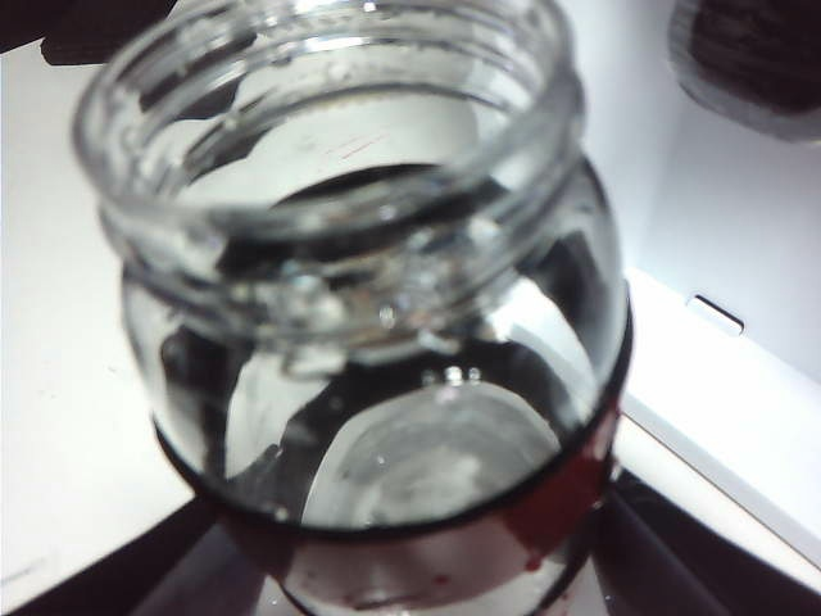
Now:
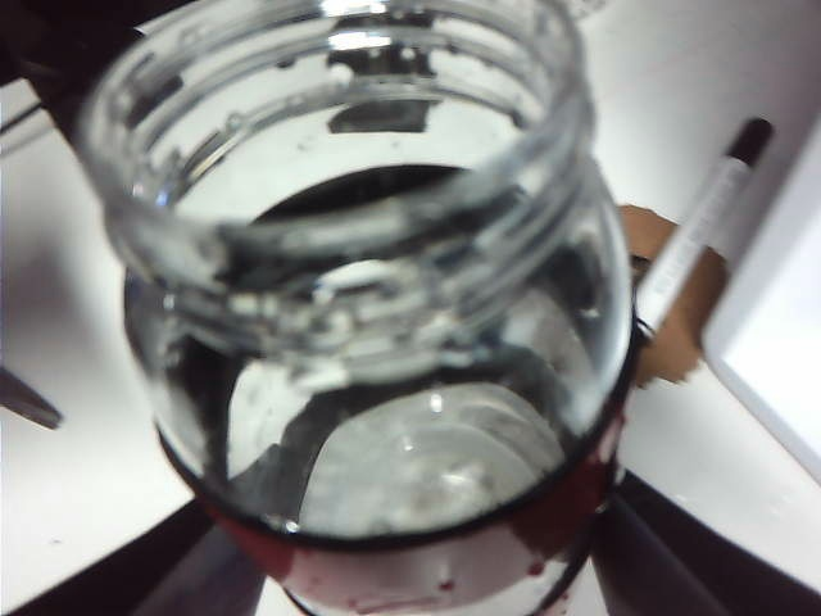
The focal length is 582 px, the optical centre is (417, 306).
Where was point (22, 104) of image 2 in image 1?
out of view
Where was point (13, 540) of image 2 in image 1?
out of view
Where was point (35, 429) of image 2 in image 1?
out of view
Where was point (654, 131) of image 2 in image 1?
[432, 126]
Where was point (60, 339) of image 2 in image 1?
out of view
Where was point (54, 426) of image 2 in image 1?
out of view
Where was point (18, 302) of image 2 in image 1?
out of view
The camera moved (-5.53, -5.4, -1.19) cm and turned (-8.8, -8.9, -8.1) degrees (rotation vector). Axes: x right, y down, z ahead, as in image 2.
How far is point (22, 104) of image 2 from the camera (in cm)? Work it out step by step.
In image 1: out of view, so can't triangulate
Estimated depth: about 42.6 cm
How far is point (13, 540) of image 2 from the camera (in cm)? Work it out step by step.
In image 1: out of view, so can't triangulate
Estimated depth: about 27.1 cm
